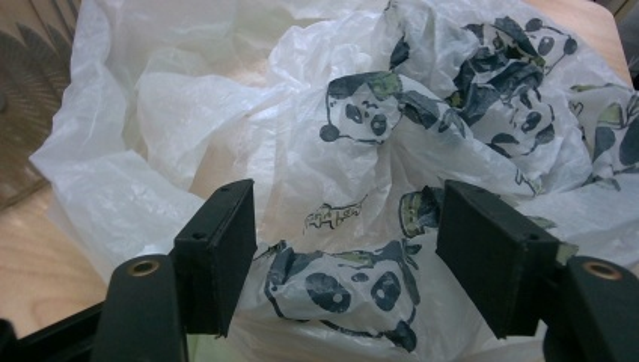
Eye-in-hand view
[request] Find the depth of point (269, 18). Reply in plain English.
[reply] It's about 270 mm away.
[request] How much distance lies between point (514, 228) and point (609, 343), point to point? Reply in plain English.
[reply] About 28 mm.
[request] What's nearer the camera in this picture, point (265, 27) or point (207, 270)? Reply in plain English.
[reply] Point (207, 270) is nearer.
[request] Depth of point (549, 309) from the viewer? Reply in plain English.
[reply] Roughly 66 mm from the viewpoint.
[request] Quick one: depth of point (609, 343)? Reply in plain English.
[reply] About 46 mm from the camera.
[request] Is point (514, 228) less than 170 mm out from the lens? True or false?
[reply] True
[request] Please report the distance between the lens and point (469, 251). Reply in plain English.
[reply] Maybe 83 mm.
